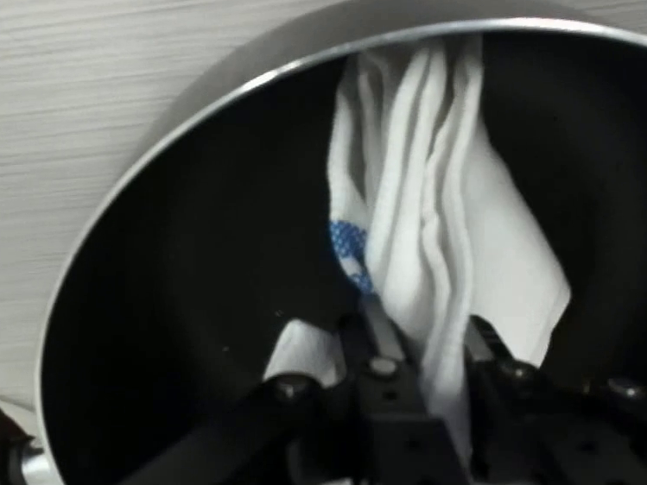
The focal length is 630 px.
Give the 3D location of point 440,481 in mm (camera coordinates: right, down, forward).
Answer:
(17, 34, 89)

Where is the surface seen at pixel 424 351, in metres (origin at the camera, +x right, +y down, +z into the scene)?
(0.025, 0.027, 0.156)

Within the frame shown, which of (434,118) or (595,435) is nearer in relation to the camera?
(595,435)

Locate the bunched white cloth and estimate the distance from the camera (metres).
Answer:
(429, 173), 0.161 metres

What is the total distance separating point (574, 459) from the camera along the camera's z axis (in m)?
0.096

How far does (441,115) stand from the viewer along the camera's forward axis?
163 millimetres

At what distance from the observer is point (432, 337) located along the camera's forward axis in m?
0.155

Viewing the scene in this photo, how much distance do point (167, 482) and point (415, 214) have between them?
0.303 feet

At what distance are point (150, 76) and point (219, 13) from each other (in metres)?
0.036

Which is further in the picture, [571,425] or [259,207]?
[259,207]

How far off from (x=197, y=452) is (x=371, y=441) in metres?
0.028

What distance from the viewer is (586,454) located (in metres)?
0.097

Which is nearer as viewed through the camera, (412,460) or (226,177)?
(412,460)

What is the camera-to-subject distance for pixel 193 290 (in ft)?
0.862

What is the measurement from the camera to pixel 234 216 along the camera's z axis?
0.852ft

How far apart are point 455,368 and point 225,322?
152 millimetres

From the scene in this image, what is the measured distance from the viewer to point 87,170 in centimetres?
25.8

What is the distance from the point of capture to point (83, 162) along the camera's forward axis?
25.7 centimetres
